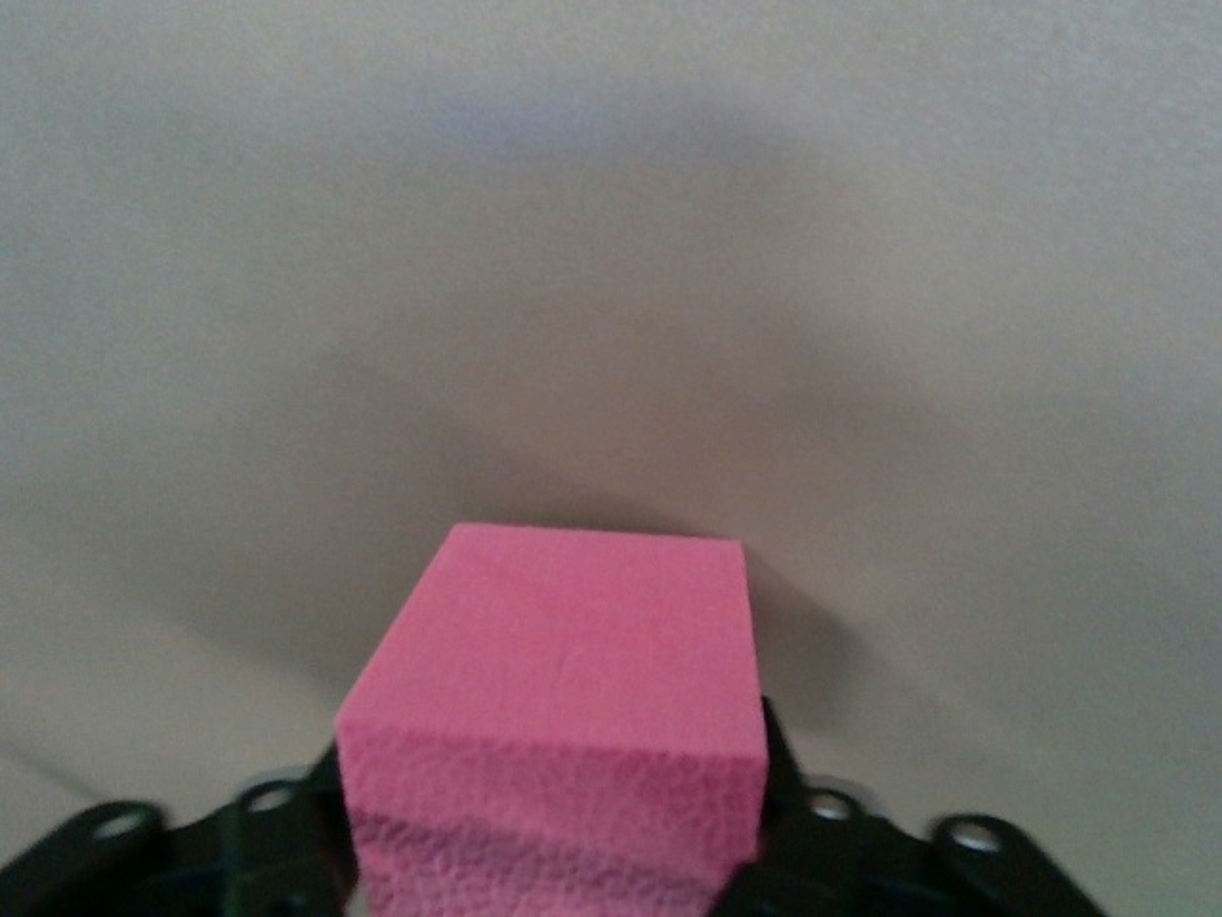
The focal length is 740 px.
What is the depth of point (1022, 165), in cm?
10.9
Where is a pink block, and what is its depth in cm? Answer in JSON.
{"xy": [548, 726], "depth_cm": 10.0}
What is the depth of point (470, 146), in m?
0.128
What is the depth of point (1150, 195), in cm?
10.7
